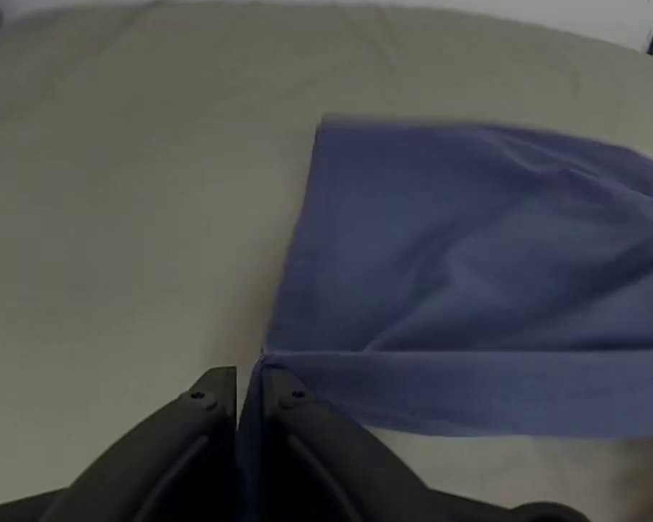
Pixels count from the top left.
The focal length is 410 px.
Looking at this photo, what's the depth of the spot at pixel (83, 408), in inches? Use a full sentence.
The depth of the spot at pixel (83, 408) is 7.7 in.

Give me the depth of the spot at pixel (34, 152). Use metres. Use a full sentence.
From where the picture was taken, the spot at pixel (34, 152) is about 0.299 m away.

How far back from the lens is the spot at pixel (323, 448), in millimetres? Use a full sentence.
The spot at pixel (323, 448) is at a depth of 78 mm.

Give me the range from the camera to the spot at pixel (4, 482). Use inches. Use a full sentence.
From the lens, the spot at pixel (4, 482) is about 6.3 in away.

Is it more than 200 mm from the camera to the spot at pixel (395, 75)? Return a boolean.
true

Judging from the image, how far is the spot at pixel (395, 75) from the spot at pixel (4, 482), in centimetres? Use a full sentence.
A string stretched from the spot at pixel (395, 75) to the spot at pixel (4, 482) would measure 50.3 cm.

